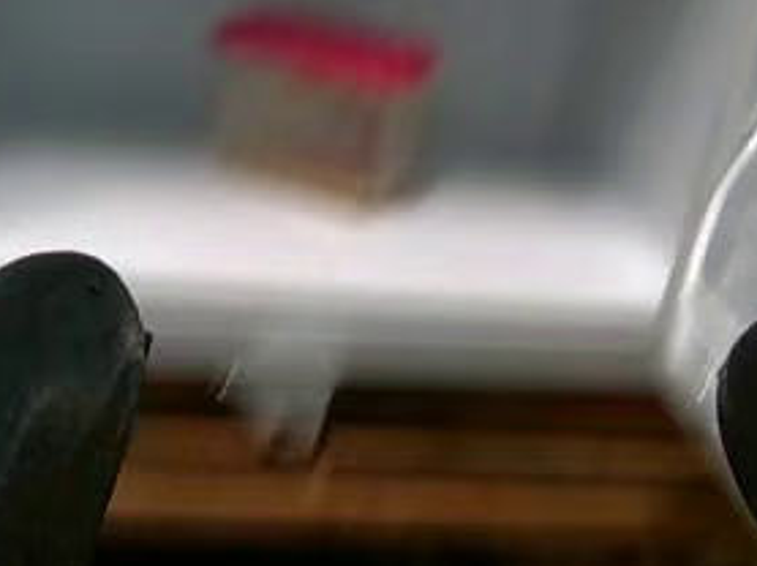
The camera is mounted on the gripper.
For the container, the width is 3.6 in.
